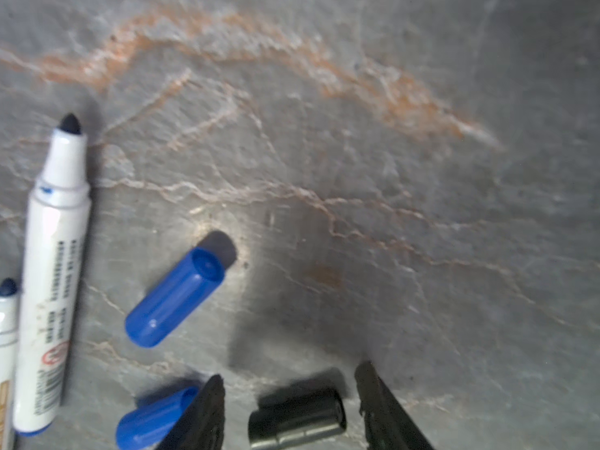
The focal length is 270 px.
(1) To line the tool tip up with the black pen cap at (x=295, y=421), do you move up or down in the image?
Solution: down
